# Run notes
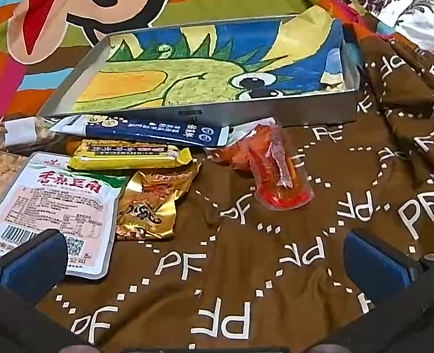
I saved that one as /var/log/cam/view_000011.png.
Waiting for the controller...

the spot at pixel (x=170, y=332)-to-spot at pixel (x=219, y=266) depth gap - 4.0 centimeters
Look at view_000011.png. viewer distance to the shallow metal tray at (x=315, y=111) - 39.6 centimeters
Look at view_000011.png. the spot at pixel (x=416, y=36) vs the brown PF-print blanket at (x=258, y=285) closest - the brown PF-print blanket at (x=258, y=285)
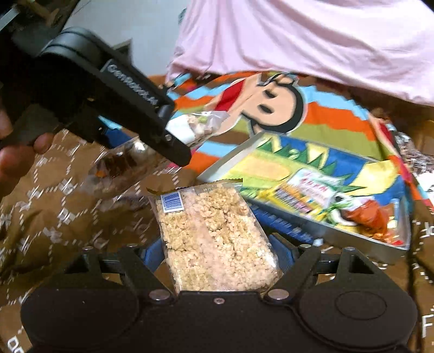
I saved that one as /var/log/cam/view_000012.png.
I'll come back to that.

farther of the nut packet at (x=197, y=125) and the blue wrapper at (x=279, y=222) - the blue wrapper
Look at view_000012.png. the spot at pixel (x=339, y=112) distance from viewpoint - 48.0 centimeters
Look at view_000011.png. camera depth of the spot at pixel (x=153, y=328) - 22.2 centimeters
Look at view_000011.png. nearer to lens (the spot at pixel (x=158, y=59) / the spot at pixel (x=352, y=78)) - the spot at pixel (x=352, y=78)
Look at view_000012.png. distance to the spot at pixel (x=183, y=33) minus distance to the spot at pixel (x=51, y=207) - 53.6 centimeters
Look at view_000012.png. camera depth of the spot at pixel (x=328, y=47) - 50.6 centimeters
